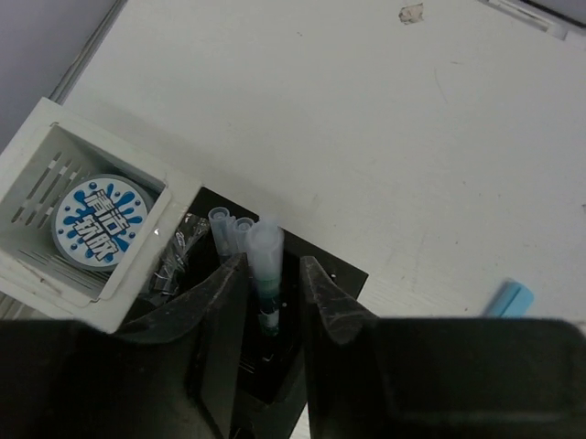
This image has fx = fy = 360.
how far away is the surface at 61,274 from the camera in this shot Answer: Approximately 8.0 in.
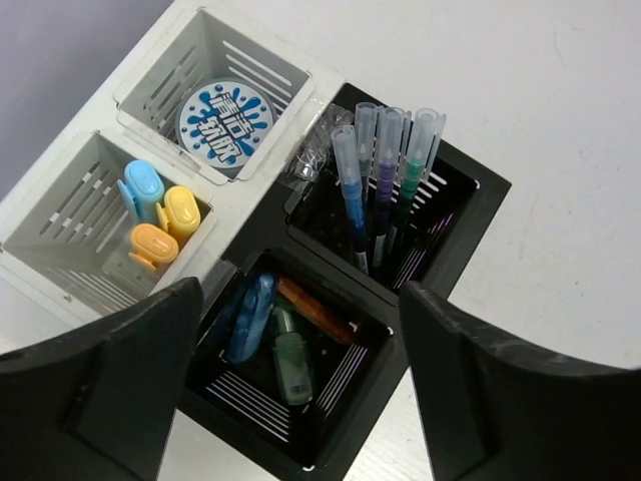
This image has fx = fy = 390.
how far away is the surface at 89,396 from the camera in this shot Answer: Approximately 3.1 in.
